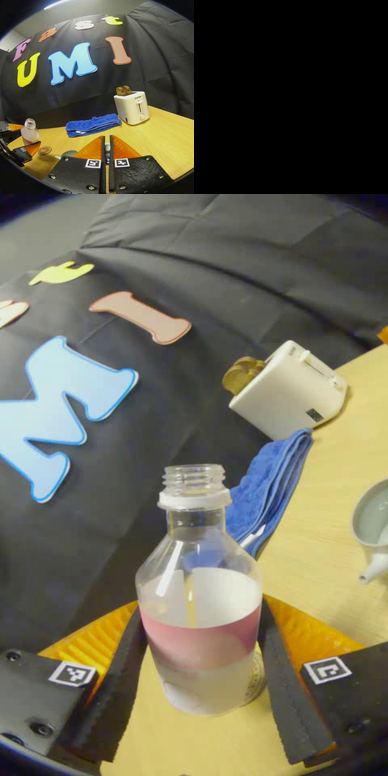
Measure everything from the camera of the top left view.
How far off is the spot at column 157, row 136 from whoever took this picture?
The depth is 217 mm.
Depth reading at the round coaster at column 45, row 149?
Maybe 285 mm.
Tell me the distance between the camera and the spot at column 170, row 108.
I'd estimate 482 mm.
Let me know the depth of the spot at column 114, row 69.
Looks like 616 mm.
I'm wondering how far the spot at column 170, row 108 is from the spot at column 78, row 89.
Estimated: 732 mm.
Measure the straight-line distance from the round coaster at column 45, row 149 to the spot at column 170, row 142.
517 mm
